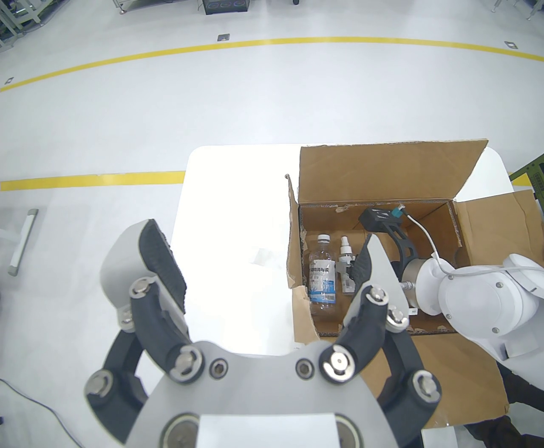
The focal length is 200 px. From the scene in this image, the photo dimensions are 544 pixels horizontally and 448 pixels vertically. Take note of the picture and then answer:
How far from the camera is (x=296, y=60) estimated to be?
1653mm

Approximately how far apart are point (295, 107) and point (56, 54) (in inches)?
117.90

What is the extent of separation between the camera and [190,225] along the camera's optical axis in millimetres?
575

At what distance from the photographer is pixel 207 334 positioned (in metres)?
0.476

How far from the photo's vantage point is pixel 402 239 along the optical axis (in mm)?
321

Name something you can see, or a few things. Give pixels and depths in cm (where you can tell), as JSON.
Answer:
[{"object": "clear water bottle", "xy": [322, 271]}, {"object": "white-capped spray bottle", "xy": [346, 259], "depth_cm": 43.6}]

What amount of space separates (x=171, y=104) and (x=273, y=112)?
843 millimetres

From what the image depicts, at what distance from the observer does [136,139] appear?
151.0cm

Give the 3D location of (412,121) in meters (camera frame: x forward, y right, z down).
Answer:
(1.367, 1.037, -0.733)

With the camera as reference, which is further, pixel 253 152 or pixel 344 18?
pixel 344 18

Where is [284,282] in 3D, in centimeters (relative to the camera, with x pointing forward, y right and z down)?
(50.7, 4.7, 14.2)

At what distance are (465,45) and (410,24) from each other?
546mm

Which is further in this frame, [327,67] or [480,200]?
[327,67]

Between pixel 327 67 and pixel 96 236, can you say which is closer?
pixel 96 236

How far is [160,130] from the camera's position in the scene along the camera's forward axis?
1518 mm

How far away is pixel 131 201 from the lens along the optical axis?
4.388 feet

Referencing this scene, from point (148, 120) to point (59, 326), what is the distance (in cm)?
153.2

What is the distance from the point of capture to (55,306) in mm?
1144
